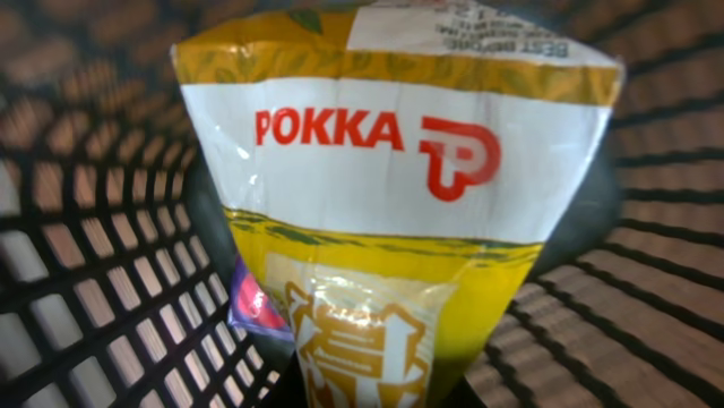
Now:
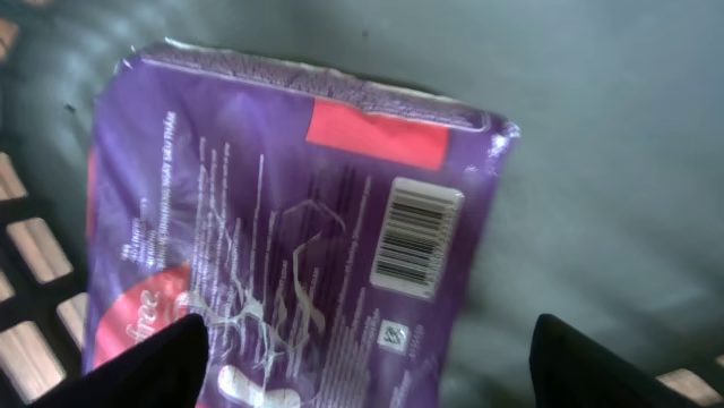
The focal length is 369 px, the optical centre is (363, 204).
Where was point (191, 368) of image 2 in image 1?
on the gripper
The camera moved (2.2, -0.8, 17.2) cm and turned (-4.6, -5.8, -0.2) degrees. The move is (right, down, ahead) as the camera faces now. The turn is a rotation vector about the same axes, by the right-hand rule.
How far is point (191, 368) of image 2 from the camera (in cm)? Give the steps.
Match in image 1: it moves with the camera, so can't triangulate
Depth by eye ≈ 8.7 cm
